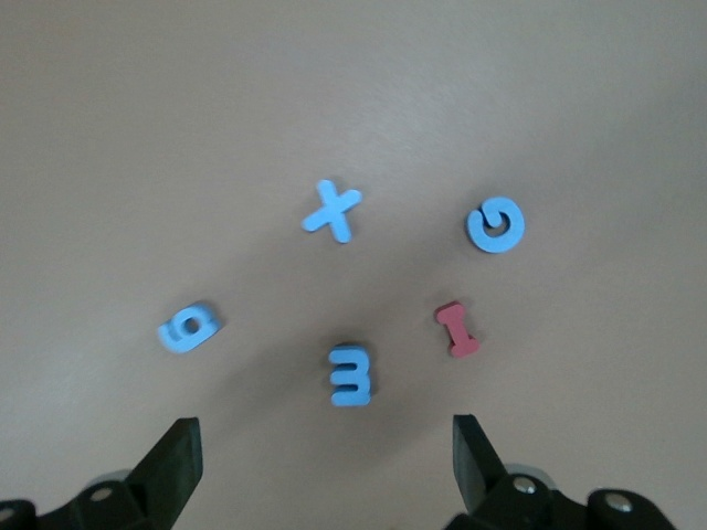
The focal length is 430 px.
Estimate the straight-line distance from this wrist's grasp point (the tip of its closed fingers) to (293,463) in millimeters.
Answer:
139

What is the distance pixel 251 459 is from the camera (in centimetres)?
28.0

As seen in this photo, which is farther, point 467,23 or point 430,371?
point 430,371

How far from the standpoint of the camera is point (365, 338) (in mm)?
266

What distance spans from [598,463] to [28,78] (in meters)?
0.42

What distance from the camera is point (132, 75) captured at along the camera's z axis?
244 millimetres

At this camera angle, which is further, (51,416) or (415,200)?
(51,416)

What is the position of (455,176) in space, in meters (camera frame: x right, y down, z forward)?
(0.058, -0.053, 0.249)

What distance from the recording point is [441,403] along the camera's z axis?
27.1cm

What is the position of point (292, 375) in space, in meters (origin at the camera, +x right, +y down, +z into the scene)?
(-0.040, 0.069, 0.271)

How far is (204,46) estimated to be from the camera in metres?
0.24

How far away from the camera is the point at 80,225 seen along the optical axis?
258mm

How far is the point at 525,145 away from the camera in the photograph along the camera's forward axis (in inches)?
9.67

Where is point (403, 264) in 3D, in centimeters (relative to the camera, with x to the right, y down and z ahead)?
(2.9, -0.1, 25.8)

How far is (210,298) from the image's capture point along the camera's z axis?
264mm

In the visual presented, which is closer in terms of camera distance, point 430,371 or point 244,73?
point 244,73

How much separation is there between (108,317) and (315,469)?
0.17m

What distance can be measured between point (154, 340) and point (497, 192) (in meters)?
0.23

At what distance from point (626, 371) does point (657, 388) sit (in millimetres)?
23

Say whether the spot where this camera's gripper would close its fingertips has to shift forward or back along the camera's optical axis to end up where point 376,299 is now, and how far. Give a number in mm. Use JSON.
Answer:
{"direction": "forward", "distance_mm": 98}

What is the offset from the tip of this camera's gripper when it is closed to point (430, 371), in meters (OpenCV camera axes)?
(0.057, 0.006, 0.104)

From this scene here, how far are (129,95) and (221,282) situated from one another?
0.395 ft

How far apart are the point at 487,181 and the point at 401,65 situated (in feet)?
0.27

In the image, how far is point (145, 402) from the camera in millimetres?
275

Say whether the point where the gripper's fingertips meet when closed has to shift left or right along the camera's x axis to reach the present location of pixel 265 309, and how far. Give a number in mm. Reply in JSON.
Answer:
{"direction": "left", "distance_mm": 45}
